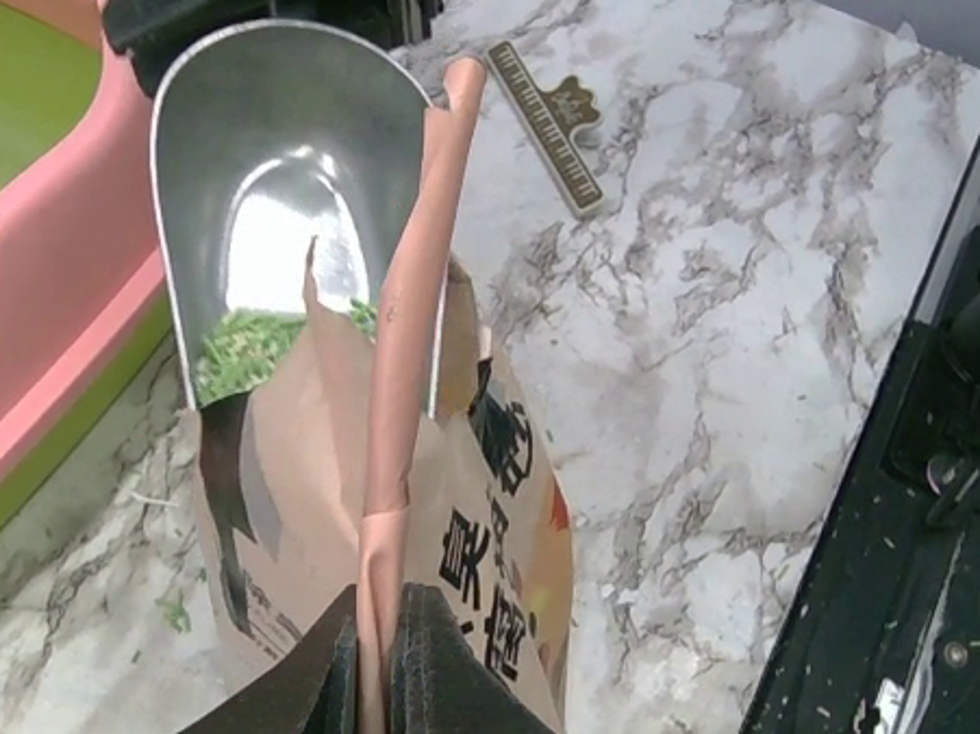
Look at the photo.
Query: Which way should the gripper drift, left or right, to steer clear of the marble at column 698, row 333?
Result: left
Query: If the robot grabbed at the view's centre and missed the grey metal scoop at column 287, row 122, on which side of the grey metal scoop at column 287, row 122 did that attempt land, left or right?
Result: right
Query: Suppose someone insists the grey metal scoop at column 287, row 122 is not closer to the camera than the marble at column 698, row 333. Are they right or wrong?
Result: wrong
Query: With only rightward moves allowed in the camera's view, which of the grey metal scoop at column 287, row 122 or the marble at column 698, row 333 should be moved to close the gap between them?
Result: the grey metal scoop
